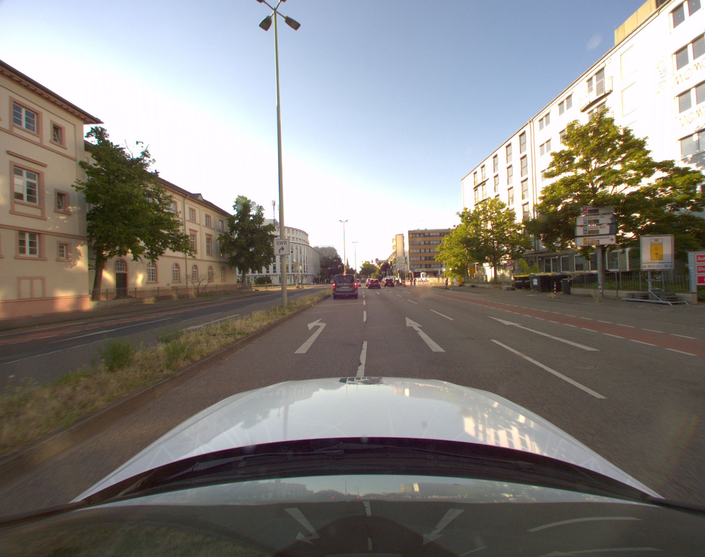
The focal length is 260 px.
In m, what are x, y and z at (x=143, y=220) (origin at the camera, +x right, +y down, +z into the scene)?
(-13.87, -3.61, 17.10)

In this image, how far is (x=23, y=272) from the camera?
14109 mm

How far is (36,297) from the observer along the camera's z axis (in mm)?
14677

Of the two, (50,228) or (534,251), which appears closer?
(50,228)

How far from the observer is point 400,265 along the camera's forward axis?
59.0 meters

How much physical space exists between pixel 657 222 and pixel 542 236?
5211 millimetres

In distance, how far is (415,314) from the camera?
11031mm

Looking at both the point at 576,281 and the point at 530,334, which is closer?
the point at 530,334

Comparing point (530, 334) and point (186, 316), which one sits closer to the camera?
point (530, 334)

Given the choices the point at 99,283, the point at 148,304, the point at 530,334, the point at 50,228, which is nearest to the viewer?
the point at 530,334

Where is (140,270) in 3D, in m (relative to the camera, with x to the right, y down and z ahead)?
(-21.80, -0.65, 26.51)

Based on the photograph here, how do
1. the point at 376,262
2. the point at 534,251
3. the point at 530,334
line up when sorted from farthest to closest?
the point at 376,262, the point at 534,251, the point at 530,334

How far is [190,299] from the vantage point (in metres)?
26.9

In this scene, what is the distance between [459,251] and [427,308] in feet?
90.0

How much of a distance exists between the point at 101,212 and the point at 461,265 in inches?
1614

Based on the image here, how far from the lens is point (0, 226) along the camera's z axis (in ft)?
43.4

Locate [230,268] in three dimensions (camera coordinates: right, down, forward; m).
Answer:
(-19.35, -1.32, 40.25)

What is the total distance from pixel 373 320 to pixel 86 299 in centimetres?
1978

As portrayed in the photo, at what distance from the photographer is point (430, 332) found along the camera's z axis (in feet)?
24.5

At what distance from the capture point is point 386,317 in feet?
34.0

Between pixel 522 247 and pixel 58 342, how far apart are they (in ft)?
126

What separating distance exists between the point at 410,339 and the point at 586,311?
30.2 ft

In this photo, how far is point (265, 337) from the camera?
7180 mm
